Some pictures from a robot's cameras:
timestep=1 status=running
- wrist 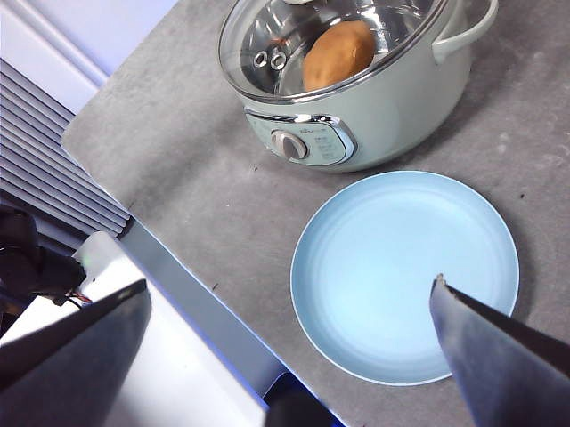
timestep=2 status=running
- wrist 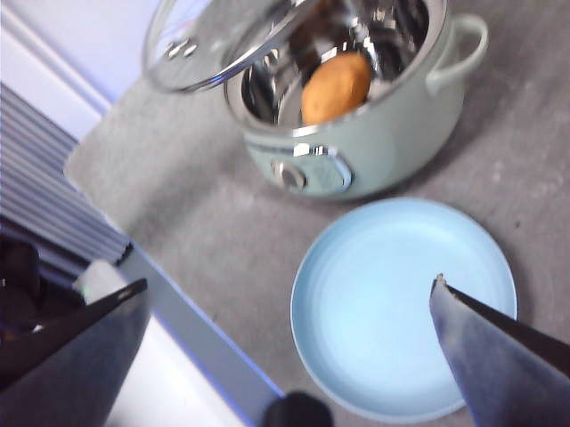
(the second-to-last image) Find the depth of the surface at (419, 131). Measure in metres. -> around 0.390 m
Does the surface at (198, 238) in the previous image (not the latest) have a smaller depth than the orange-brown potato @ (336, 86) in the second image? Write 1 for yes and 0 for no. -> 0
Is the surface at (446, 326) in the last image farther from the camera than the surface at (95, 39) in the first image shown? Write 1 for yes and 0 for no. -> 0
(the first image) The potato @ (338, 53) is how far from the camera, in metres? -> around 0.401 m
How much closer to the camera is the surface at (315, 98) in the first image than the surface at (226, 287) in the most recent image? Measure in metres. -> 0.136 m
